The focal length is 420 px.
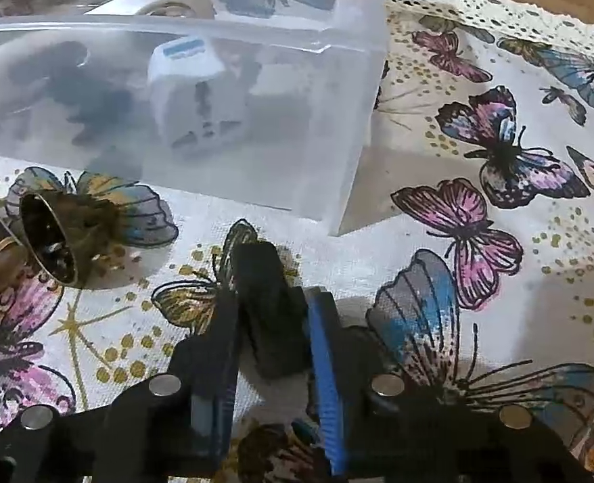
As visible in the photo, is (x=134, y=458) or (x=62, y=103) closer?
(x=134, y=458)

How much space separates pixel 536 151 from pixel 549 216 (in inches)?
1.56

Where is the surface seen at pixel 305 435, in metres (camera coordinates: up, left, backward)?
(-0.055, -0.003, -0.109)

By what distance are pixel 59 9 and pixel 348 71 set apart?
269 mm

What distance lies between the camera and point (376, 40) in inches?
3.45

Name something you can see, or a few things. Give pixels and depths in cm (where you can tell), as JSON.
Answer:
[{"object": "clear plastic bin", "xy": [350, 136]}, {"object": "small black block", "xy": [270, 318], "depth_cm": 11.6}, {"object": "white plug adapter", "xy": [197, 101], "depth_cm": 11.2}, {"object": "butterfly cloth", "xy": [586, 297], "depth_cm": 13.2}, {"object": "dark round perforated cap", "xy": [57, 241]}]

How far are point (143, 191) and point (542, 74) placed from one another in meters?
0.242

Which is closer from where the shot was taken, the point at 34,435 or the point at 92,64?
the point at 34,435

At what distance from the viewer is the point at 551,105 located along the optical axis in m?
0.200

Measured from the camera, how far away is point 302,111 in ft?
0.355

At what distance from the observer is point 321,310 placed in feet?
0.360

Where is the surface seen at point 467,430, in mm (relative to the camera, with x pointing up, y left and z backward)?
(-37, -33, -71)

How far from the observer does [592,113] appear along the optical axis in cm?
20.4

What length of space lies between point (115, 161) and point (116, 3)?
0.088 m

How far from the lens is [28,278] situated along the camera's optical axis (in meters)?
0.128

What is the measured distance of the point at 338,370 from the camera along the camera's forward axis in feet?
0.288

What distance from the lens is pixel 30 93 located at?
0.386ft
